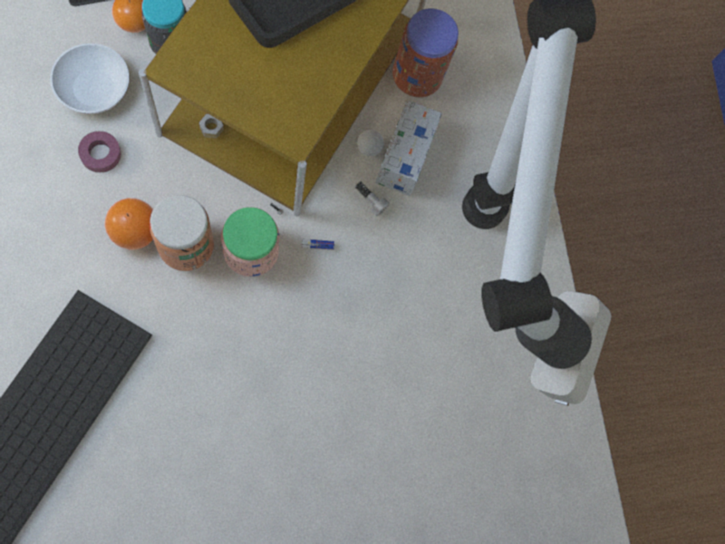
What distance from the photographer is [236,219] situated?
1269mm

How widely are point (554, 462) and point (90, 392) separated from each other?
696 millimetres

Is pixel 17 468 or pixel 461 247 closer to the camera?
pixel 17 468

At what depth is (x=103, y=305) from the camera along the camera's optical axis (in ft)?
4.263

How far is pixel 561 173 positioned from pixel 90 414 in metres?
1.429

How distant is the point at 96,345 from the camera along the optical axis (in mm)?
1278

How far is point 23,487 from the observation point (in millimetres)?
1218

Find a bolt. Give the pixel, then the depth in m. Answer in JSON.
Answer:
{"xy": [372, 199], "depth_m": 1.379}

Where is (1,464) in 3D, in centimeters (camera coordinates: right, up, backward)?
(-50.4, -26.9, -122.0)

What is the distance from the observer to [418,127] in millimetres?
1369

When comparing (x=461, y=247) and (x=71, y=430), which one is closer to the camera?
(x=71, y=430)

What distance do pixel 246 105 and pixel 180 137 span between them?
221mm

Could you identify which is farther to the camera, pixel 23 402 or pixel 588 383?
pixel 23 402

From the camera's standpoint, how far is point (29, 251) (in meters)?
1.321

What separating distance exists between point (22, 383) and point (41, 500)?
0.167 meters

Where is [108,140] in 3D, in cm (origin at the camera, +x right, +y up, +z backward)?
(-39.6, 20.5, -136.1)

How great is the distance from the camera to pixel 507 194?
1307 millimetres

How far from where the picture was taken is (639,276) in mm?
2208
